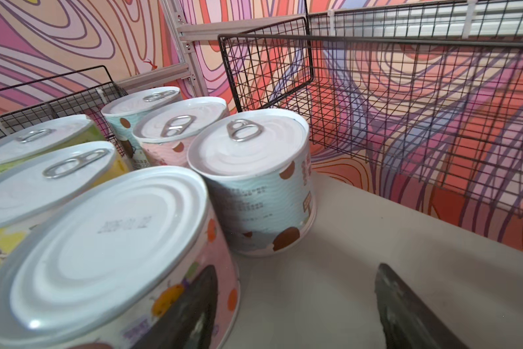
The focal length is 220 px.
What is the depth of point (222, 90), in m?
0.627
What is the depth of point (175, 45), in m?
0.601
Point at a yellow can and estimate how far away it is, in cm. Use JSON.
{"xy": [49, 180], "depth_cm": 13.1}
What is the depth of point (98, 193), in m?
0.113
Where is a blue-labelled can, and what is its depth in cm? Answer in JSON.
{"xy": [249, 154], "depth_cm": 12.8}
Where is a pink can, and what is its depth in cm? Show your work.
Location: (165, 132)
Edge pixels: (146, 154), (226, 103)
Apparent span = √((226 - 146)² + (154 - 103)²) = 95 px
Real span ≈ 7.3 cm
Depth = focal length × real span / apparent span = 220 × 7.3 / 95 = 16.9 cm
